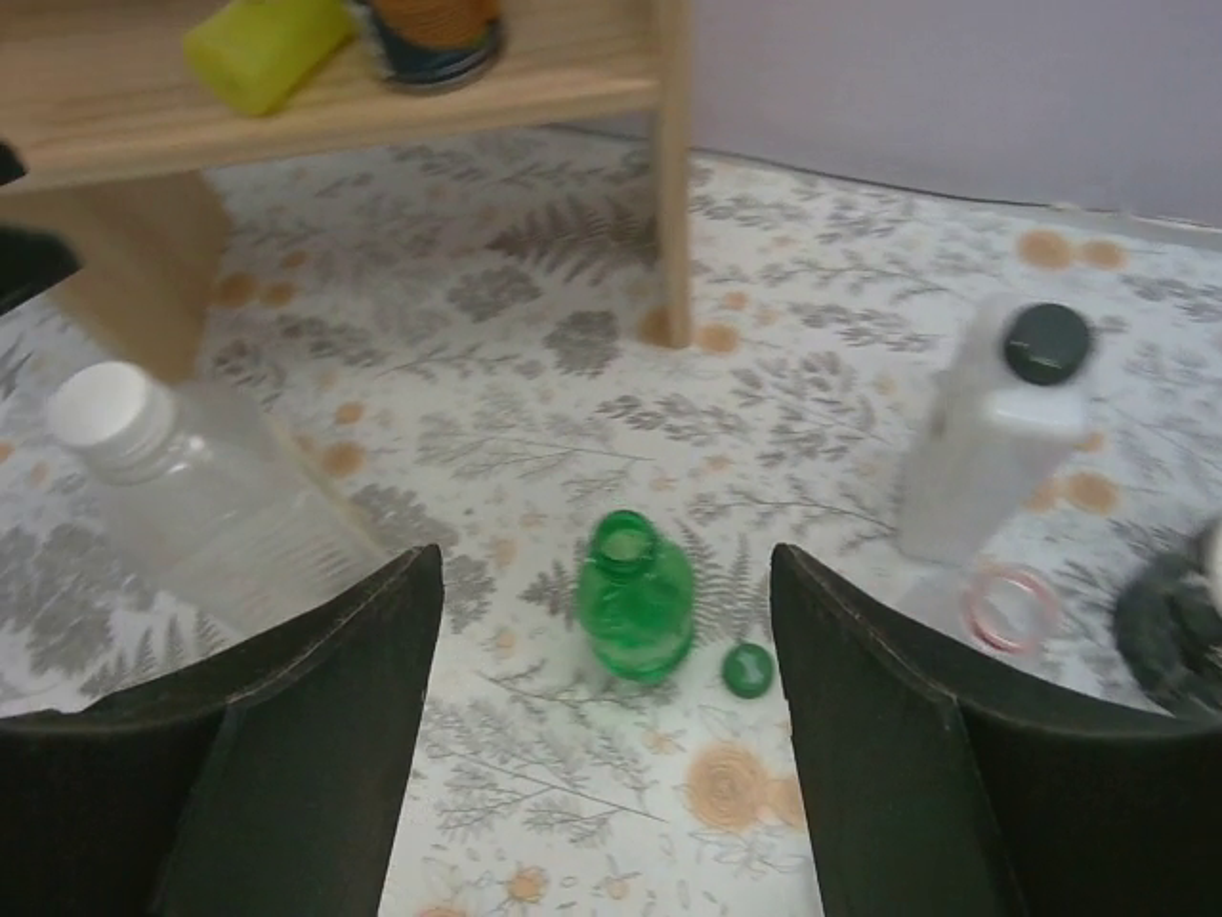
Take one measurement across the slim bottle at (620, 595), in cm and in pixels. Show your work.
Real span ≈ 5.4 cm
Edges: (577, 594), (691, 598)
Span in the image = √((691 − 577)² + (598 − 594)²) = 114 px
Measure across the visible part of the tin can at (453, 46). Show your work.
Real span ≈ 6.2 cm
Edges: (371, 46), (501, 46)
Span in the image = 501 − 371 = 130 px
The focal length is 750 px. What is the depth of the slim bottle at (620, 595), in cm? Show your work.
Distance = focal length × real span ÷ span in the image = 750 × 5.4 ÷ 114 = 35.5 cm
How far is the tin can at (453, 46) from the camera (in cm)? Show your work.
Distance = focal length × real span ÷ span in the image = 750 × 6.2 ÷ 130 = 35.8 cm
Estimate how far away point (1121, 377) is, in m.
0.502
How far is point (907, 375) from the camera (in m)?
0.518
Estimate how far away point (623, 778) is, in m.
0.415
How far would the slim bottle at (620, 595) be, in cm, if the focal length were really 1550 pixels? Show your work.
Distance = focal length × real span ÷ span in the image = 1550 × 5.4 ÷ 114 = 73.4 cm
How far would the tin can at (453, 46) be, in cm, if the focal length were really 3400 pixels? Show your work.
Distance = focal length × real span ÷ span in the image = 3400 × 6.2 ÷ 130 = 162.2 cm
